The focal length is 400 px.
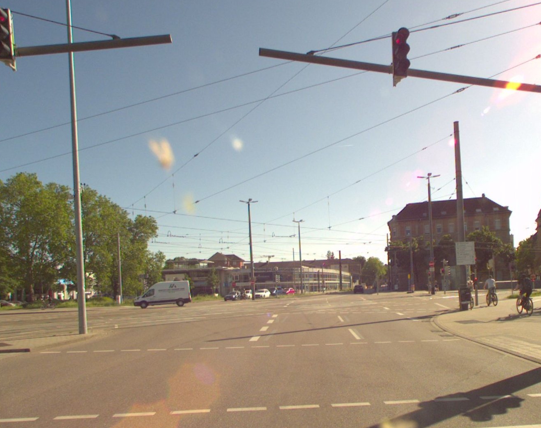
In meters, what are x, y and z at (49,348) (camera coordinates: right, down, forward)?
(-6.21, 3.76, 11.19)

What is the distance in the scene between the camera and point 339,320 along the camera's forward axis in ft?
58.1

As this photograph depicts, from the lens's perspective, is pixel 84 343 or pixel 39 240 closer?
pixel 84 343

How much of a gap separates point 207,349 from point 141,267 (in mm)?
68293

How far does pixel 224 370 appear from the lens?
7325 mm

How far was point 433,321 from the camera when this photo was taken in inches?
647

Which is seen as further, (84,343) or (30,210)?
(30,210)

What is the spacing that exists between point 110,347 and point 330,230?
19877 millimetres

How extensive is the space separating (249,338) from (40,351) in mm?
5759

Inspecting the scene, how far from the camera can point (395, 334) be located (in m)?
12.5

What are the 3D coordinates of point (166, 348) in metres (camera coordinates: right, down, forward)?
(-2.85, 3.65, 10.72)

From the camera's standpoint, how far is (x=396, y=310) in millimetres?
22859

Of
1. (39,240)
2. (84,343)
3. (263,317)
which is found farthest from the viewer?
(39,240)

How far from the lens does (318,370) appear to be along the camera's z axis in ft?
23.1

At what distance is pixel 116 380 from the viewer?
6823mm

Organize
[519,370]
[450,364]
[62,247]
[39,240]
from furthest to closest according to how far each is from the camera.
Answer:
[39,240], [62,247], [450,364], [519,370]

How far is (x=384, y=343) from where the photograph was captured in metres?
10.3

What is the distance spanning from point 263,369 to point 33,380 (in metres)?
4.10

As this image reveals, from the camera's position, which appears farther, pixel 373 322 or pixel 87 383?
pixel 373 322

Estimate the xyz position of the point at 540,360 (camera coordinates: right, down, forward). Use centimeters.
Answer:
(550, 287, 732)

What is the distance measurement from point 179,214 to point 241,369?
14.8m

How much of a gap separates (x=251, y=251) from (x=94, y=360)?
46760mm

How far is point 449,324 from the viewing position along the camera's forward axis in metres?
14.4
